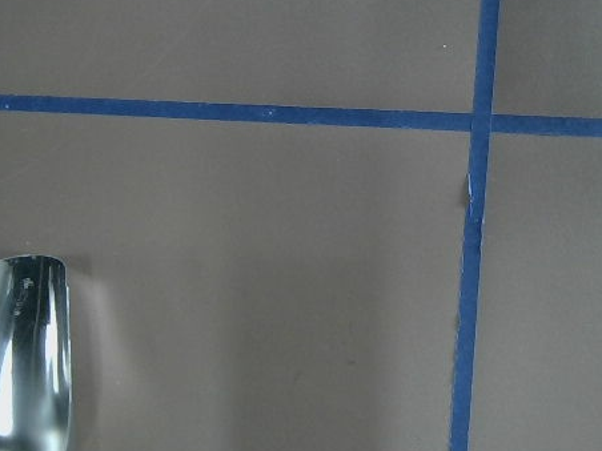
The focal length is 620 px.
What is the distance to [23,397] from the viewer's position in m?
0.37

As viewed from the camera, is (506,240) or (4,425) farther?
(4,425)

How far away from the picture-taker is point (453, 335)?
1.114 feet

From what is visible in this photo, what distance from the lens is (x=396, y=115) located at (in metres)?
0.34

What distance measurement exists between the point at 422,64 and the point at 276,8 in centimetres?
9.1

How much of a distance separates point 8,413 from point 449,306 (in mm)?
260

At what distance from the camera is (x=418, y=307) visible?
1.124 feet

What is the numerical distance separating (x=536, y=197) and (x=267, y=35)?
17.7cm

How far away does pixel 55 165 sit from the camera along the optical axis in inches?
15.04

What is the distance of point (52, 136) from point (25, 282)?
0.296 ft

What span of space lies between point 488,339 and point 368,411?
0.08 metres

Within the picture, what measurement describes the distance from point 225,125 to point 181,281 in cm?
9.6

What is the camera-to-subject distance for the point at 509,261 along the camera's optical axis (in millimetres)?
332

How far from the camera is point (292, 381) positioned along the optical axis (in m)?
0.36

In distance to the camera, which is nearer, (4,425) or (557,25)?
(557,25)

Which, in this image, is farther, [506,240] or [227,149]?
[227,149]

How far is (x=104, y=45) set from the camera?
1.223 ft

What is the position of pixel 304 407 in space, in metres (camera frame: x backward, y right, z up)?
(-0.357, 0.002, -0.104)

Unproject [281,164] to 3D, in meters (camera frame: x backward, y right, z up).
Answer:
(-0.355, -0.011, 0.035)

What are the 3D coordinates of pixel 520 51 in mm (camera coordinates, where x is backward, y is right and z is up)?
(-328, 119, 95)

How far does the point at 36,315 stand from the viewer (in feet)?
1.22
